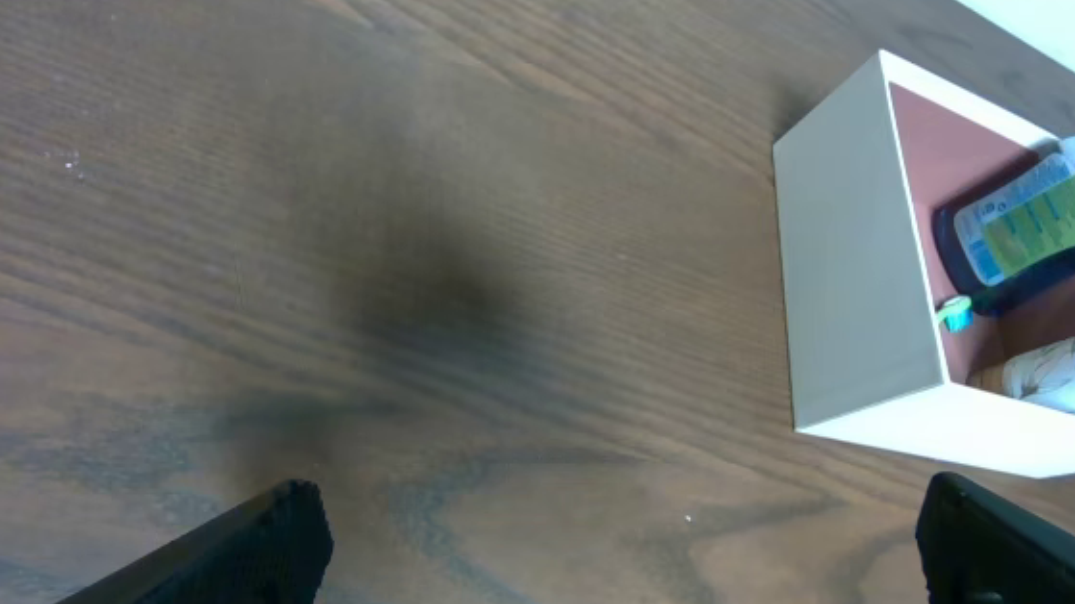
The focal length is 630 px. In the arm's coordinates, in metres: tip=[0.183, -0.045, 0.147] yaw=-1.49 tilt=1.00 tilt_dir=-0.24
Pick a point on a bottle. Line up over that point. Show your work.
Bottle: at (1024, 231)
Where the gripper would land: (409, 559)
Error right in the picture: about 0.322 m
Error up in the picture: about 0.189 m
Picture right, in the arm's axes = (cos(yaw), sin(yaw)) = (cos(-1.49), sin(-1.49)) = (0.081, -0.997)
Picture up, in the arm's axes = (-sin(yaw), cos(yaw)) = (0.997, 0.081)
Move = error right * picture right + error up * picture up = 0.322 * (0.081, -0.997) + 0.189 * (0.997, 0.081) = (0.215, -0.306) m
New position = tip + move = (0.183, -0.045) + (0.215, -0.306) = (0.398, -0.351) m
Length of the move = sqrt(0.215^2 + (-0.306)^2) = 0.374 m
Lined up before moving (within 0.02 m)? 0.374 >= 0.02, so no
